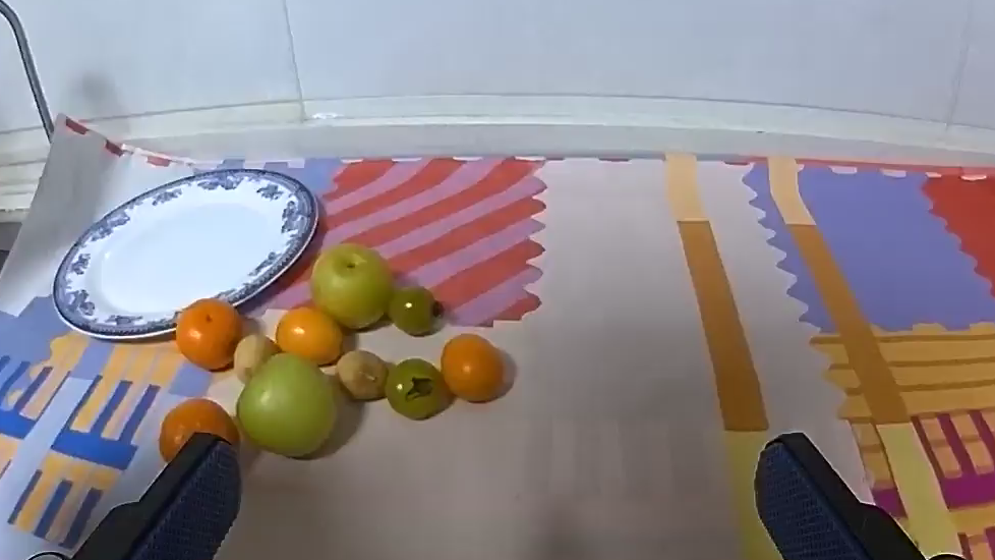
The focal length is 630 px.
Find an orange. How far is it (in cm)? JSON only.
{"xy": [475, 369], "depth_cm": 30.9}
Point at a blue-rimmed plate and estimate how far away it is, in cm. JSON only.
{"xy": [226, 231], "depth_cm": 46.2}
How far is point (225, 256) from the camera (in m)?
0.435
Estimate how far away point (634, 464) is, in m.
0.281
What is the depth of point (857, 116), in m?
0.473
